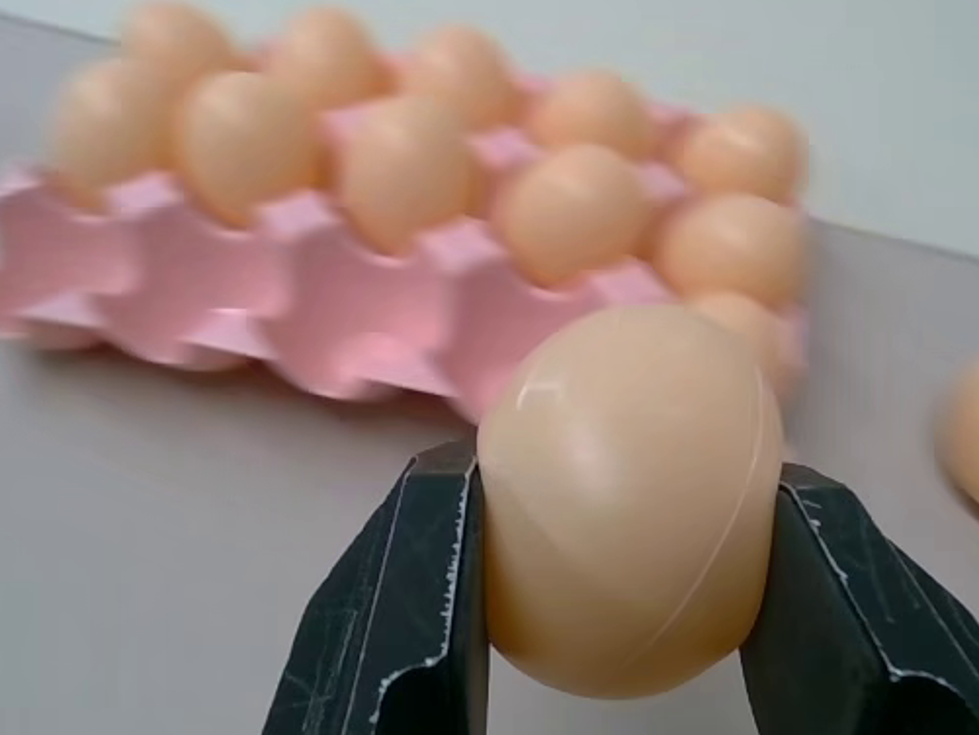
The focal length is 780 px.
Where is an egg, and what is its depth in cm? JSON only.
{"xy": [630, 444], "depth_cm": 7.8}
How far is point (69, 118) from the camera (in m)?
0.230
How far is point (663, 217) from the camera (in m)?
0.223
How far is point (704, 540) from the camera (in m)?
0.077
